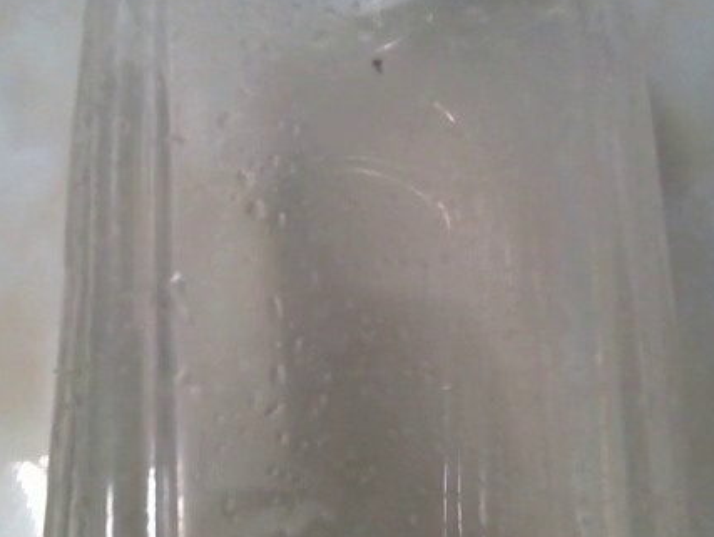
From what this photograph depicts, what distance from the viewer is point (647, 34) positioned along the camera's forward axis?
139mm

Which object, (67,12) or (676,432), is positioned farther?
(67,12)

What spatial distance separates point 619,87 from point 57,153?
0.377 ft

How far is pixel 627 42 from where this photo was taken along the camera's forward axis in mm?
139

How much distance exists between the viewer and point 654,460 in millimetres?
112

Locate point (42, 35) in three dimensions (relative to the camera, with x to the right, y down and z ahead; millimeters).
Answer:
(-65, -48, 140)

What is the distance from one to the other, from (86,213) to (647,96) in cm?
11.4

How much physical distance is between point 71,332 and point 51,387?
11 mm

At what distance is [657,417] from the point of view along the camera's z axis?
0.115 meters

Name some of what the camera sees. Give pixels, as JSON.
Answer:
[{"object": "clear bottle", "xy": [372, 318]}]

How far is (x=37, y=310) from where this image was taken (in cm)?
12.6

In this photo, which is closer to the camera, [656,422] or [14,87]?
[656,422]

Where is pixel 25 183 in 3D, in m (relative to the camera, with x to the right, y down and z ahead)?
(-0.066, -0.017, 0.133)

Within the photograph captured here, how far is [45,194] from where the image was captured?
132 millimetres

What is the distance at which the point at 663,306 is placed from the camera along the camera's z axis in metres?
0.123

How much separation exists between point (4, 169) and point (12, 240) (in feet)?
0.049

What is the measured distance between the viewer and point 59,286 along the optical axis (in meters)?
0.128
